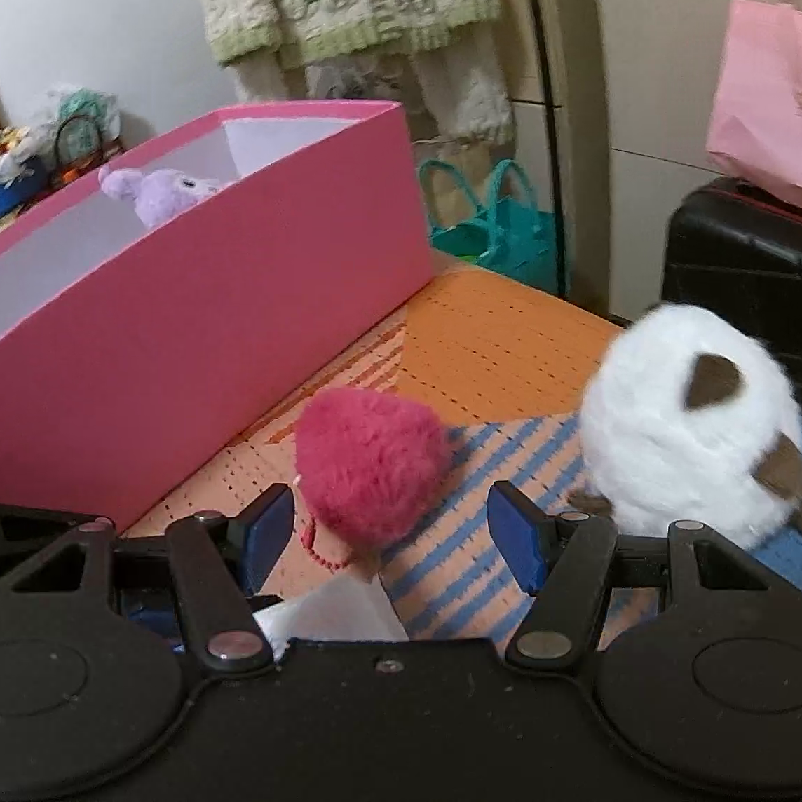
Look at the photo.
Which direction, right or left, gets the pink box at (91, 354) over to the pink fluffy pom-pom?
Right.
Which horizontal direction in the frame leads the purple plush to the pink fluffy pom-pom?
Right.
Is the pink fluffy pom-pom farther from the camera or closer to it than the purple plush?
Closer.
With the gripper fingers opening to 0.07 m, is the pink fluffy pom-pom narrow enough to fit between them? Answer yes or no.
Yes.
The pink box at (91, 354) stays put while the purple plush is moved to it. Is that move closer to the camera or farther from the camera?
Closer.
